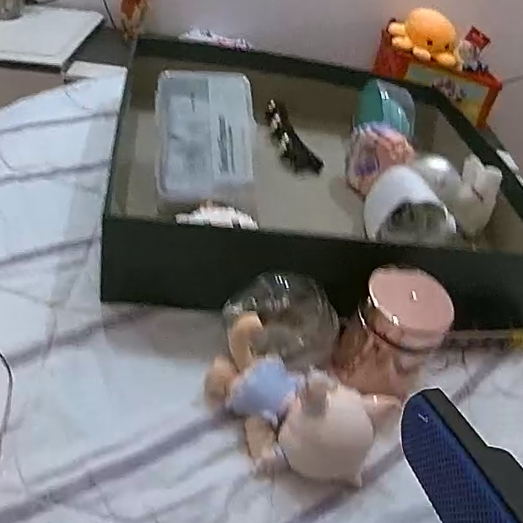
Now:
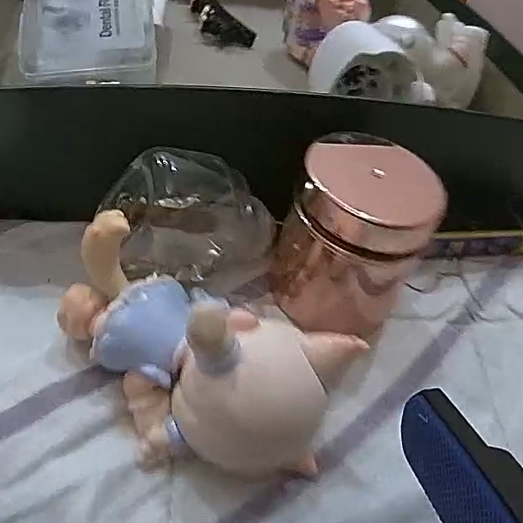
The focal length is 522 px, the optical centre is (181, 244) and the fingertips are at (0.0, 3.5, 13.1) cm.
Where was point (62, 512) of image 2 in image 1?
[205, 502]
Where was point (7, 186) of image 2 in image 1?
[160, 284]
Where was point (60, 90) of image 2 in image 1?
[214, 229]
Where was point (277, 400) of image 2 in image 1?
[346, 435]
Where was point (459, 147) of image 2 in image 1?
[471, 275]
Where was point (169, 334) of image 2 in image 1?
[278, 393]
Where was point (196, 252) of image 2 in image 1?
[288, 339]
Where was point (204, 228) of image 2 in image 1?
[295, 324]
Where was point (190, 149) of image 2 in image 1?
[295, 272]
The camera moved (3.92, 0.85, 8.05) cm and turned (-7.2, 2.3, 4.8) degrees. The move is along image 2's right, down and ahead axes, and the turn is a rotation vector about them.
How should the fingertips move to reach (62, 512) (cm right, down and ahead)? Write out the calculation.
Same point in image 1: (205, 502)
Lens distortion: too large to triangulate
Estimated depth ≈ 11.6 cm
Right of the camera ≈ -3.0 cm
Down from the camera ≈ 6.7 cm
Offset = (right, down, depth) − fingertips = (-3.0, 6.7, 11.6) − (0.0, 3.5, 13.1) = (-3.0, 3.2, -1.5) cm
Between the fingers? no
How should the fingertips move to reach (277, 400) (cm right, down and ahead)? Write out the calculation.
Same point in image 1: (346, 435)
Lens distortion: too large to triangulate
Estimated depth ≈ 11.5 cm
Right of the camera ≈ 2.2 cm
Down from the camera ≈ 3.6 cm
Offset = (right, down, depth) − fingertips = (2.2, 3.6, 11.5) − (0.0, 3.5, 13.1) = (2.2, 0.1, -1.6) cm
Between the fingers? maybe
